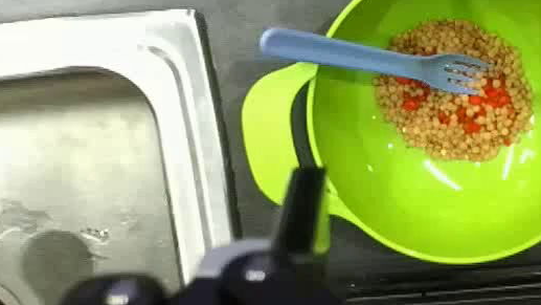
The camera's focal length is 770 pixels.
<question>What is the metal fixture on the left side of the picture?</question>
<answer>It is a sink.</answer>
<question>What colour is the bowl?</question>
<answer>The bowl is bright lime green.</answer>
<question>In this picture, how far from the camera is point (175, 67)? Answer in mm. Tell me briefly.</question>
<answer>540 millimetres.</answer>
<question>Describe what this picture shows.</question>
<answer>A green bowl holding small round tan pieces with red bits and a blue fork sits on a dark counter beside a metal sink, with part of a dark gripper in the foreground.</answer>
